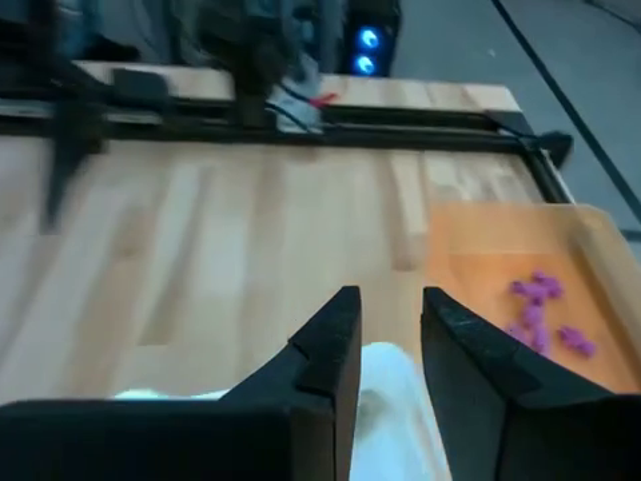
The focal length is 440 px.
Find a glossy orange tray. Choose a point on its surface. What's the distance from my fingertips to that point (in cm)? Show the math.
Where the fingertips would meet: at (400, 313), depth ≈ 10.9 cm
Glossy orange tray: at (496, 241), depth ≈ 45.7 cm
Ahead = object depth − fingertip depth = 45.7 − 10.9 = 34.8 cm
Right of the fingertips ≈ 13.4 cm
Down from the fingertips ≈ -1.6 cm
Total distance = √(ahead² + right² + down²) = √(34.8² + 13.4² + (-1.6)²) = 37.3 cm
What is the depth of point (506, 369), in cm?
6.7
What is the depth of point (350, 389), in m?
0.08
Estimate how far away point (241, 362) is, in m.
0.36
